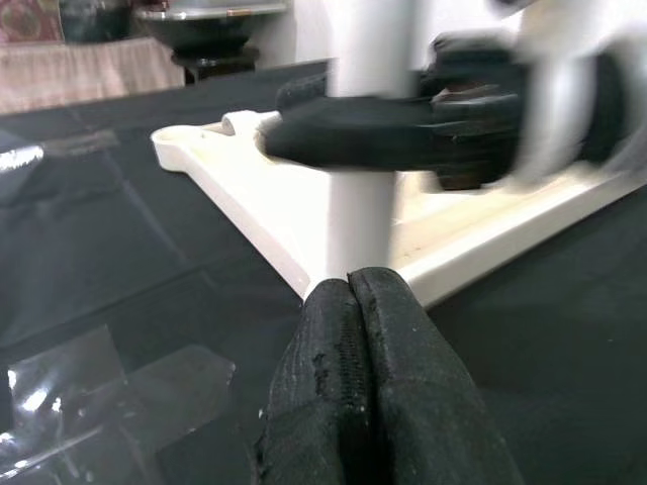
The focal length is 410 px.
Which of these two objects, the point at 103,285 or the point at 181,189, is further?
the point at 181,189

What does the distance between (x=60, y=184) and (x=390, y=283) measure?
0.469 metres

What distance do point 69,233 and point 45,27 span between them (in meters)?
1.129

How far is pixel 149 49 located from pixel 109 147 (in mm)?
944

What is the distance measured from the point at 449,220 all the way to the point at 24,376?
0.296 metres

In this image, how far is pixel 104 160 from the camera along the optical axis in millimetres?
488

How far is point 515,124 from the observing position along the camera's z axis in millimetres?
138

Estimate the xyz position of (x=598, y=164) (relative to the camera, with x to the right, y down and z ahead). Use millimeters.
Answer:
(99, -30, 151)

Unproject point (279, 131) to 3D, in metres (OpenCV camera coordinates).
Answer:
(-0.018, -0.040, 0.146)

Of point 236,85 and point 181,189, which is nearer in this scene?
point 181,189

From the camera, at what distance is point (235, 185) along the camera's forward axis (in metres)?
0.369

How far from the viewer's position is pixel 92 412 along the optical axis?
0.731 ft

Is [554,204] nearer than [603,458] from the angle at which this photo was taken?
No

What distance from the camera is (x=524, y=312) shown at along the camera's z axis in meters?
0.295

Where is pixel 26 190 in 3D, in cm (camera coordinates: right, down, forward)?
(-31.6, -5.7, 42.5)

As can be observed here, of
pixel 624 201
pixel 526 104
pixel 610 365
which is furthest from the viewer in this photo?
pixel 624 201

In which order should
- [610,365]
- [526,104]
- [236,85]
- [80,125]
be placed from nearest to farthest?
[526,104], [610,365], [80,125], [236,85]

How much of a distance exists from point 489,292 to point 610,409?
0.101 m

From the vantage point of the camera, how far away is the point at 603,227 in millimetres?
388

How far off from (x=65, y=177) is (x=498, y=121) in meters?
0.470

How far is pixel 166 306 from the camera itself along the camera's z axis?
29.1 cm

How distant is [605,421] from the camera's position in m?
0.230

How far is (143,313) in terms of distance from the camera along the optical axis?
28.5cm
